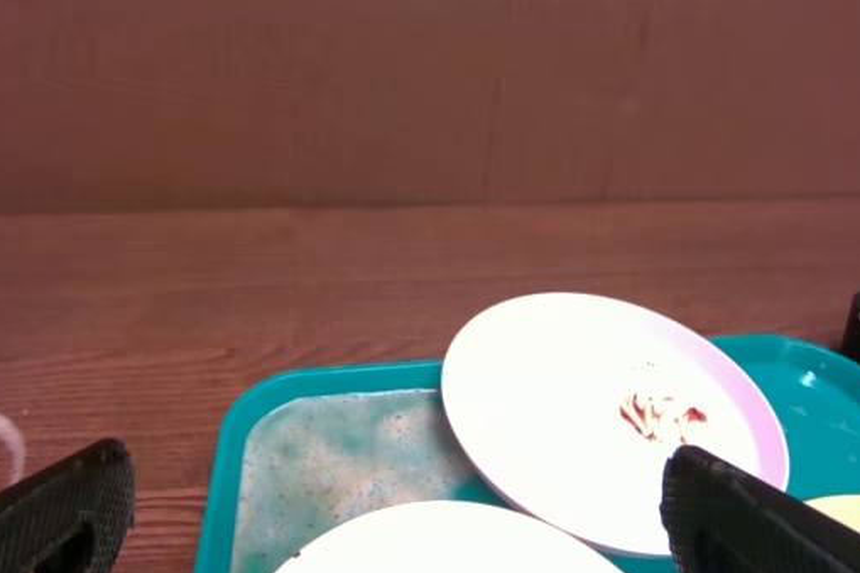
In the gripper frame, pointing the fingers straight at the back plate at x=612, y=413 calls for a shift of 5.1in right and 5.9in down.
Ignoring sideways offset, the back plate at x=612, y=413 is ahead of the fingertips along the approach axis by 7.5in.
